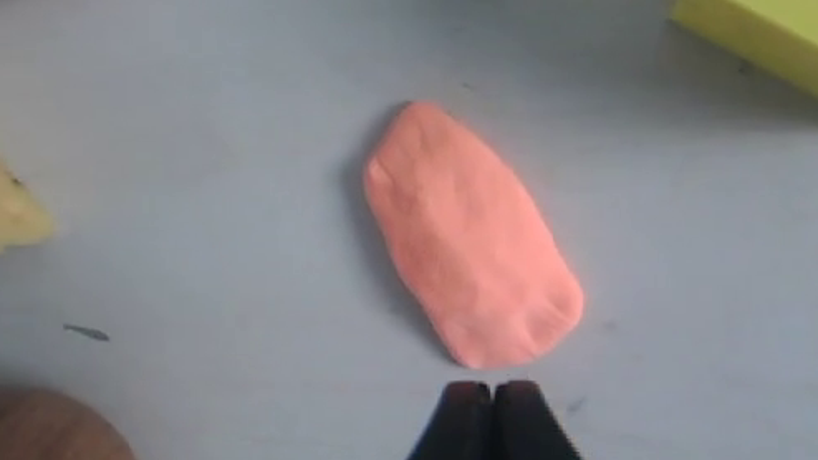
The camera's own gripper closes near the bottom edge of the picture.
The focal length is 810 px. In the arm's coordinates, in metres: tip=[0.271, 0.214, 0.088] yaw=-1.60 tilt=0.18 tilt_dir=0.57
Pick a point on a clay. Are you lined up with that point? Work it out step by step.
Clay: at (466, 232)
Going straight down, the gripper lands at: (523, 270)
Gap right in the picture ~ -0.015 m
Gap up in the picture ~ 0.010 m
Picture right, in the arm's axes = (cos(yaw), sin(yaw)) = (cos(-1.60), sin(-1.60)) = (-0.029, -1.000)
Picture up, in the arm's axes = (-sin(yaw), cos(yaw)) = (1.000, -0.029)
Move = gap right * picture right + gap up * picture up = -0.015 * (-0.029, -1.000) + 0.010 * (1.000, -0.029) = (0.010, 0.015) m
New position = tip + move = (0.271, 0.214) + (0.010, 0.015) = (0.281, 0.229) m
Distance to move = sqrt(0.010**2 + 0.015**2) = 0.018 m
Lined up (within 0.02 m)? 0.018 < 0.02, so yes
